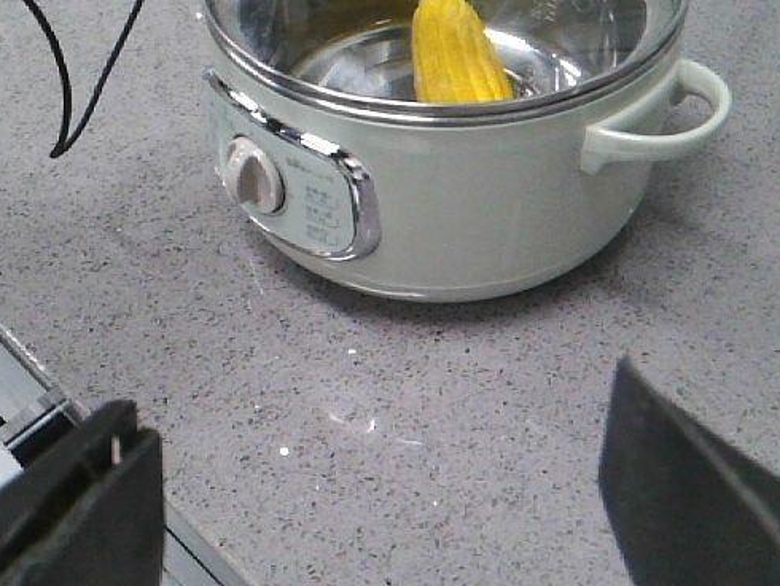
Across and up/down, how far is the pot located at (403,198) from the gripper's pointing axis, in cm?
1.4 cm right / 3.4 cm down
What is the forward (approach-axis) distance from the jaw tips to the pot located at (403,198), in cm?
22.9 cm
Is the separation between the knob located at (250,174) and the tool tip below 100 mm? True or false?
False
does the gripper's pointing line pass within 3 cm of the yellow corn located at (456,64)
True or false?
False
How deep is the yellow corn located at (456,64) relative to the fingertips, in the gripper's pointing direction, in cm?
32.2 cm
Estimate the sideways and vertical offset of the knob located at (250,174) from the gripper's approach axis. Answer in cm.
5.7 cm left / 3.1 cm down
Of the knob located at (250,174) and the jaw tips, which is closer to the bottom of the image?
The jaw tips
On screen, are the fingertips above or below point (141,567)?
Above
